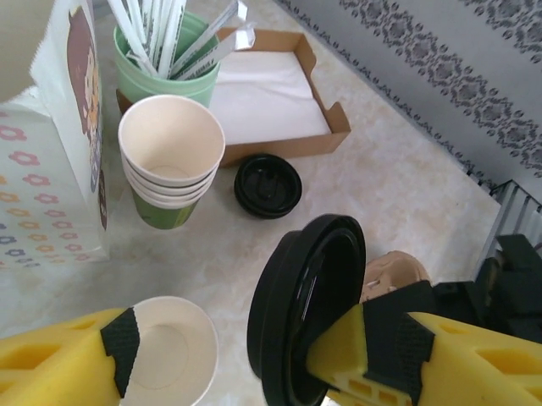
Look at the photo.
If the cup and the black lid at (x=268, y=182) got mixed up and traded places, where would the black lid sit relative to the cup afterward, right or left?
Answer: left
Laying a cloth over one half of the frame, left or right, which half leaves the part of the white paper bag at (x=53, y=213) covered?
Answer: left
To guard the cup against a sideways collision with the black lid, on which side of the cup should a bumper go, left or right?
Answer: right
Suppose the white paper bag at (x=53, y=213) gets bumped leftward in the photo. Does that move it toward the centre?
Answer: no
